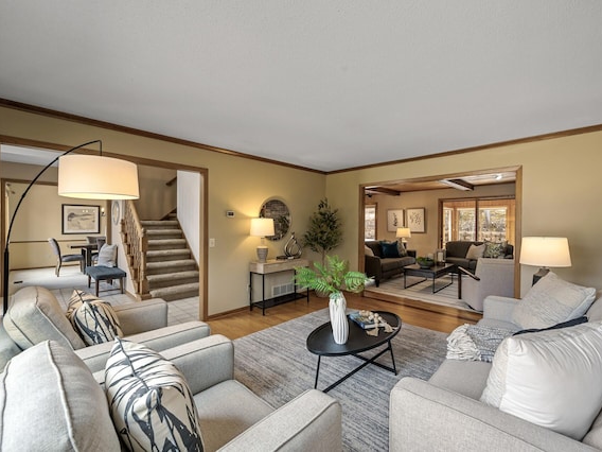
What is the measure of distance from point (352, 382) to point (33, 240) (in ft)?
30.7

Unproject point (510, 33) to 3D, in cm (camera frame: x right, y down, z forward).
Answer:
(114, -104, 152)

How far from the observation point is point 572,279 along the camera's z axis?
10.2 ft

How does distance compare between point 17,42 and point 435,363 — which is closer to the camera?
point 17,42

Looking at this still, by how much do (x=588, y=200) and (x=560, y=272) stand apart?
84 cm

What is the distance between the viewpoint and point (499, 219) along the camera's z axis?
7.37 m

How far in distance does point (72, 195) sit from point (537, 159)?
451 cm

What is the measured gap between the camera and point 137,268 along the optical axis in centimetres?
510

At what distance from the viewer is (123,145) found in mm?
3223

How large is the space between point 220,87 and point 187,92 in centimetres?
32

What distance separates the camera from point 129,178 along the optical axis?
1888 millimetres

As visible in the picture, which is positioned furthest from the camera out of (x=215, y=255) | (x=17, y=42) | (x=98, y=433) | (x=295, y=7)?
(x=215, y=255)

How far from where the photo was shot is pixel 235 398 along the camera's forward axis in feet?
4.70

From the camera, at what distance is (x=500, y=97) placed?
228 cm

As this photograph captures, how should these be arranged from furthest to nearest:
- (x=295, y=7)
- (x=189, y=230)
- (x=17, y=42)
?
(x=189, y=230) → (x=17, y=42) → (x=295, y=7)

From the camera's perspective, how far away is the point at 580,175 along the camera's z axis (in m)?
3.04

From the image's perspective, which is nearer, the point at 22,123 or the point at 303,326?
the point at 22,123

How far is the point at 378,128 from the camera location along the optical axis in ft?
10.2

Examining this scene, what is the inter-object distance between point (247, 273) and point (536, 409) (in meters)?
3.81

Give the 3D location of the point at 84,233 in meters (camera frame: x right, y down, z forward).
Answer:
(-6.23, 0.23, 8.54)

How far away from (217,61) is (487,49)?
1646mm

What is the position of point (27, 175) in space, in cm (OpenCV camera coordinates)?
(-560, -103, 612)

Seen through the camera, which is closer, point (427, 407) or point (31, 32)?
point (427, 407)
